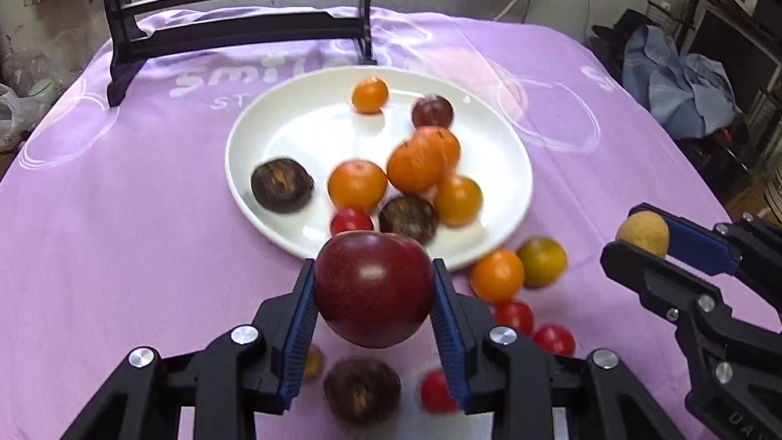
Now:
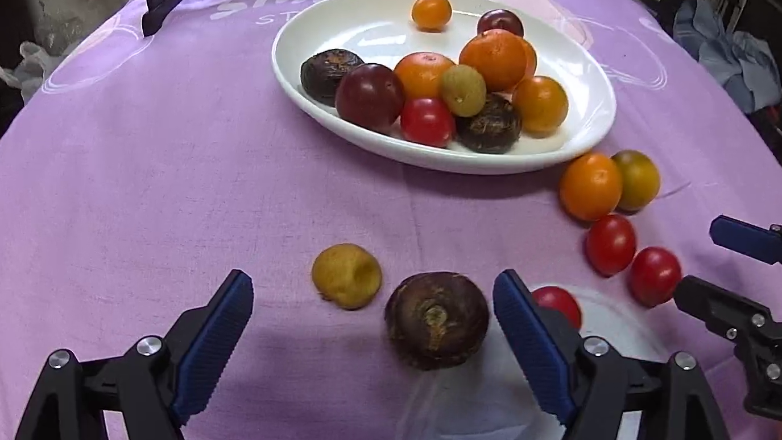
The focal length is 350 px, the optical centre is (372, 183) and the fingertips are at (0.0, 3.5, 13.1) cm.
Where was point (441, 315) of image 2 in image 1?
[362, 391]
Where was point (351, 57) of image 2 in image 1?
[294, 169]
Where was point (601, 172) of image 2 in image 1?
[504, 267]
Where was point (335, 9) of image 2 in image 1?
[282, 98]
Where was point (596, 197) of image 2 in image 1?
[499, 288]
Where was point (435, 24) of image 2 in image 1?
[374, 108]
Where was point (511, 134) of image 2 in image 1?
[428, 236]
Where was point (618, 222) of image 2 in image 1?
[517, 307]
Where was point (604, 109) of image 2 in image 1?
[519, 196]
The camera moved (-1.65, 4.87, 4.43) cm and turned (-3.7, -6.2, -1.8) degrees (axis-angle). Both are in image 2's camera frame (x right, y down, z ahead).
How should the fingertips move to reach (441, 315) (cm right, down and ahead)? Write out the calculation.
Same point in image 1: (362, 391)
Lens distortion: too large to triangulate
Depth by eye: about 12.4 cm
Right of the camera: about 2.6 cm
Down from the camera: about 5.0 cm
From the fingertips = (right, down, depth) - fingertips = (2.6, 5.0, 12.4) - (0.0, 3.5, 13.1) = (2.6, 1.5, -0.7) cm
If I closed now, would that point be between the fingertips? maybe
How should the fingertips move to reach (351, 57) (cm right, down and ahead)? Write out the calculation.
Same point in image 1: (294, 169)
Lens distortion: small
Corrected for the turn = (294, 169) rotated by (3.7, 6.2, 1.8) degrees = (334, 145)
Parallax in y = 145 - 57 = 88 px
Pixels from centre = 145 - 183 = -38 px
Depth = (focal length * move down - pixels from centre * move ahead) / parallax = (350 * 4.87 - (-38) * 4.43) / 88 = (1704.5 - (-168.34)) / 88 = 1872.84 / 88 = 21.3 cm
Right of the camera: about -1.3 cm
Down from the camera: about -8.0 cm
From the fingertips = (right, down, depth) - fingertips = (-1.3, -8.0, 21.3) - (0.0, 3.5, 13.1) = (-1.3, -11.5, 8.2) cm
If I closed now, would that point be between the fingertips? no
